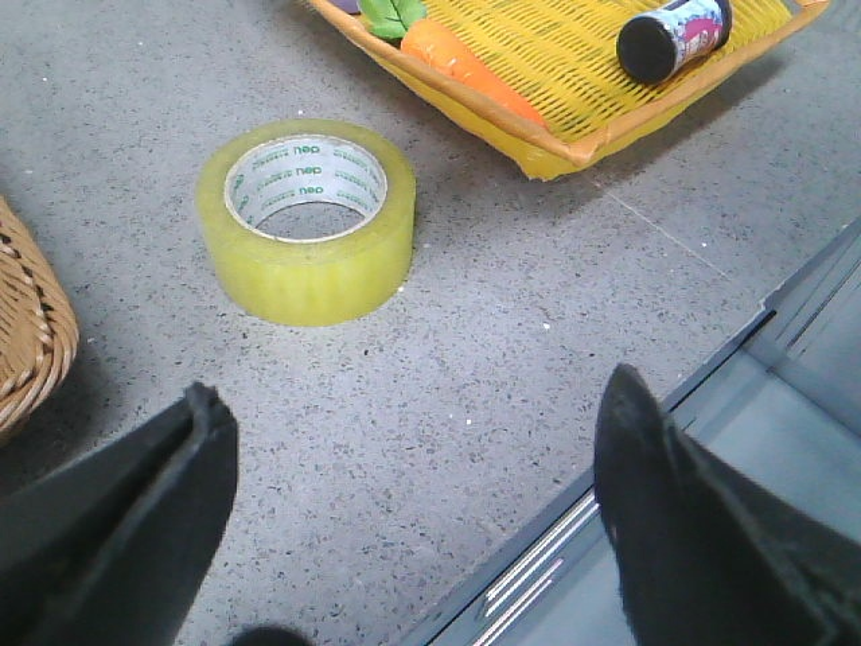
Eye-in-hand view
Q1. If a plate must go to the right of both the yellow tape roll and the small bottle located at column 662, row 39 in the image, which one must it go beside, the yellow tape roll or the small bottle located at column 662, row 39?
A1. the small bottle

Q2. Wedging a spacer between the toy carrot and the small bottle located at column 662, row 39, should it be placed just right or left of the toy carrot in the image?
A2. right

